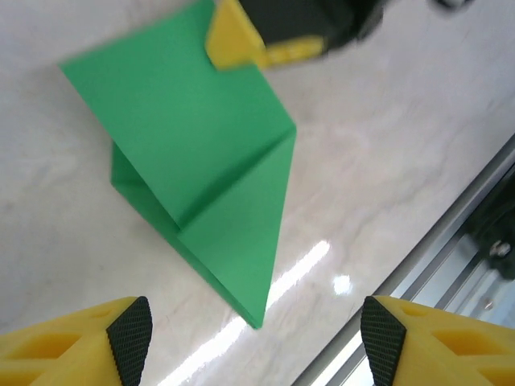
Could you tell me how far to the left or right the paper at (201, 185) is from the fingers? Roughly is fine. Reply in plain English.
30 mm to the left to line up with the paper at (201, 185).
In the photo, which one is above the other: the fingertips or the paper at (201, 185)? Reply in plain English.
In the photo, the paper at (201, 185) is above the fingertips.
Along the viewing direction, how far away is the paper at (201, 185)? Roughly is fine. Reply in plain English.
Estimated at 183 mm.
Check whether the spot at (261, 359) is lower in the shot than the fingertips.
Yes.
